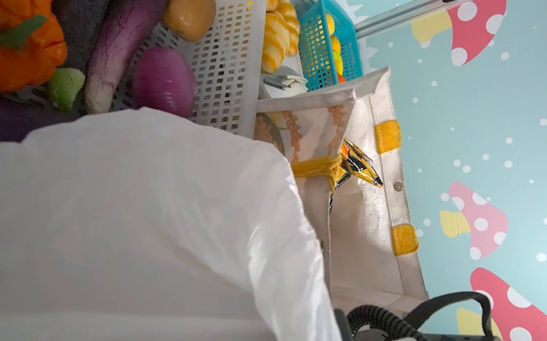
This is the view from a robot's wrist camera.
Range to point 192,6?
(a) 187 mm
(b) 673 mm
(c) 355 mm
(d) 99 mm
(c)
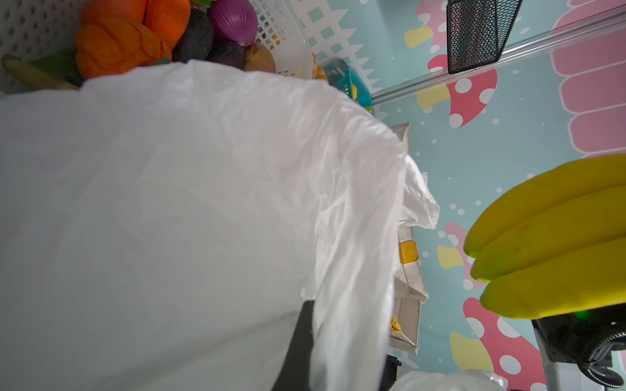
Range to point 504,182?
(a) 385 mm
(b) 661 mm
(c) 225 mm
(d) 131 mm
(b)
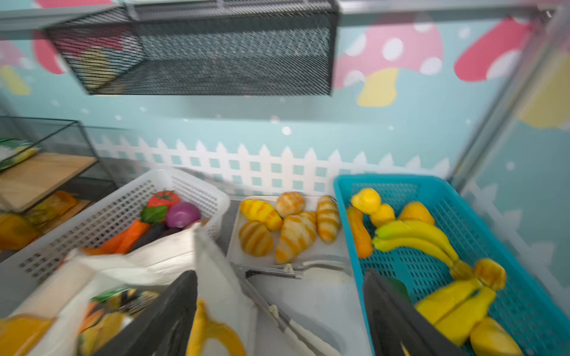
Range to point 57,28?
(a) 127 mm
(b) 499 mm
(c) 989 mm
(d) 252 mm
(d)
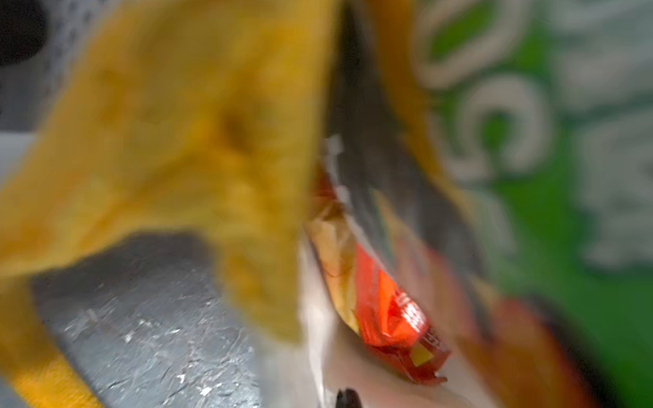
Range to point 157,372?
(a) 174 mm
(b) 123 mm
(a)
